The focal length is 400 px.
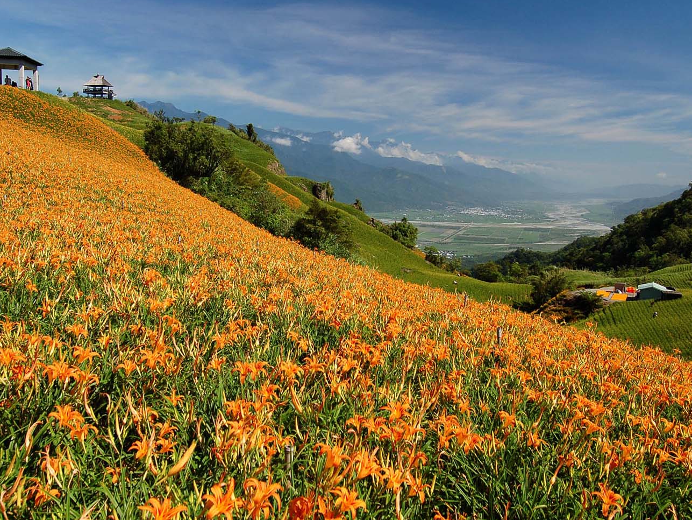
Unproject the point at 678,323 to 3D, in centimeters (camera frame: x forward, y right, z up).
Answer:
(2795, 2188, -421)

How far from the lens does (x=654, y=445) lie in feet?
8.05

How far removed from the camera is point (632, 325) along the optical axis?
2912 cm

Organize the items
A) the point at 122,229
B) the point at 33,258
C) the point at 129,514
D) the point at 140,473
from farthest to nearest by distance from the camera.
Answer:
the point at 122,229 > the point at 33,258 > the point at 140,473 > the point at 129,514

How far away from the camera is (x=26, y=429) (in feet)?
5.13

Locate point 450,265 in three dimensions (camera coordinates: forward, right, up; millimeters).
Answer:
(62196, 15845, -869)

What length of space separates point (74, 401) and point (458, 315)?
4.53 meters

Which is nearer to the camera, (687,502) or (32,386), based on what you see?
(32,386)

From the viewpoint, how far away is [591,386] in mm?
3584

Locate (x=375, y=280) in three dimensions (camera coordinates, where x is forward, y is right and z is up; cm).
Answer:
(749, 52, -38)

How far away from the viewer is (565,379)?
3.49 m

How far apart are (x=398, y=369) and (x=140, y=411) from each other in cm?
187

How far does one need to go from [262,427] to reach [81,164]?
45.8 feet

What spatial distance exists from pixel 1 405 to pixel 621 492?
287cm

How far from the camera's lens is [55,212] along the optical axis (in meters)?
5.92

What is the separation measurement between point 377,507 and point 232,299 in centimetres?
259

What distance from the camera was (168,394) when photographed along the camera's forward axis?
81.2 inches

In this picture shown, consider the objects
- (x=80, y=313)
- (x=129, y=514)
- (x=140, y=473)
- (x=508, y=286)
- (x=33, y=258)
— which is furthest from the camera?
(x=508, y=286)

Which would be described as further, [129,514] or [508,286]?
[508,286]

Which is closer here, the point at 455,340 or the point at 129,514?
the point at 129,514

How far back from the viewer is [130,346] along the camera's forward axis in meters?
2.41

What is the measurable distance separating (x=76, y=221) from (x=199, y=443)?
5.25 metres

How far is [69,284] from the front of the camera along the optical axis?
3216 mm
